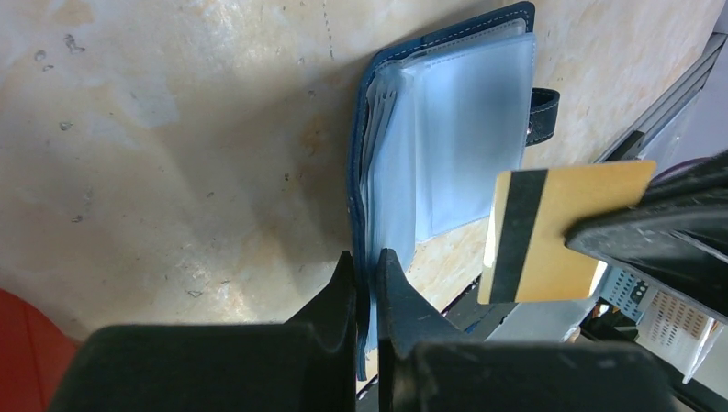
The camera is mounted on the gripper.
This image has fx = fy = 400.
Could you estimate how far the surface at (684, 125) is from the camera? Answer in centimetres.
58.2cm.
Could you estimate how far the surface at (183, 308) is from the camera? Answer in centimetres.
14.5cm.
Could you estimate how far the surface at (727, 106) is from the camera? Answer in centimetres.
54.0cm.
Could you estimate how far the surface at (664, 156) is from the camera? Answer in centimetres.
58.9cm.
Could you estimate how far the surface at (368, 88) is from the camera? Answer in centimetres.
14.8cm.
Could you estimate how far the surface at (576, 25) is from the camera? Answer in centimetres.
23.5cm.
